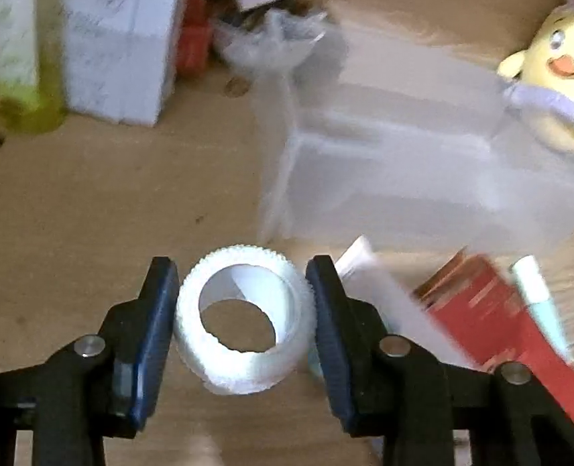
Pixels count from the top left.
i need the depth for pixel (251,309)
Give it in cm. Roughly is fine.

approx. 21 cm

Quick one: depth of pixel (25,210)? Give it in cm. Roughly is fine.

approx. 20 cm

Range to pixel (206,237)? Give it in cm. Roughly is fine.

approx. 23 cm

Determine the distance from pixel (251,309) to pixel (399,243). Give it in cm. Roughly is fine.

approx. 10 cm

